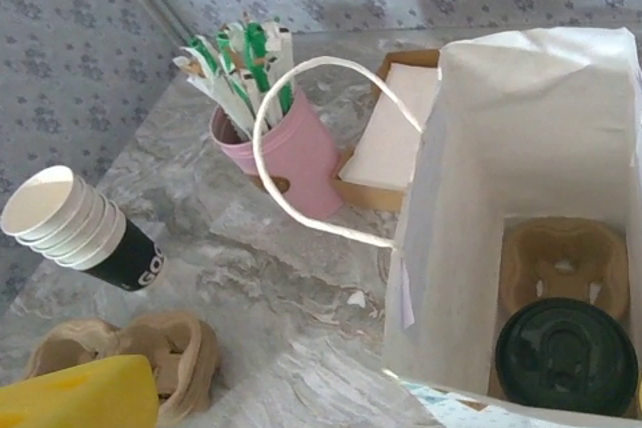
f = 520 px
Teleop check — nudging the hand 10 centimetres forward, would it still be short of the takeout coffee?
Yes.
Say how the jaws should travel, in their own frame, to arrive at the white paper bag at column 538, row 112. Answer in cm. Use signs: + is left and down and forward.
(-10.3, 4.2, 28.3)
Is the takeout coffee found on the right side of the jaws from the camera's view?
Yes.
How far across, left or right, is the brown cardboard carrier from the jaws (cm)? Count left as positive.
-16.6
